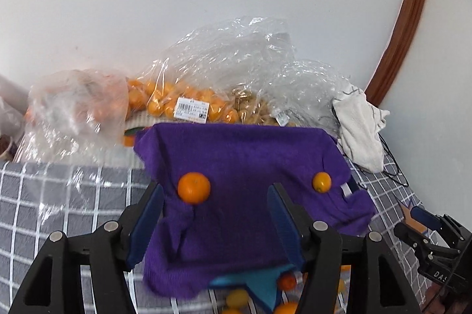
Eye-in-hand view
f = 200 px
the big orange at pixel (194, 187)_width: 4 centimetres.
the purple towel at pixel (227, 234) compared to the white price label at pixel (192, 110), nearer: The purple towel.
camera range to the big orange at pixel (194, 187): 23 centimetres.
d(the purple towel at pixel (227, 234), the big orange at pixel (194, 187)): 7 centimetres.
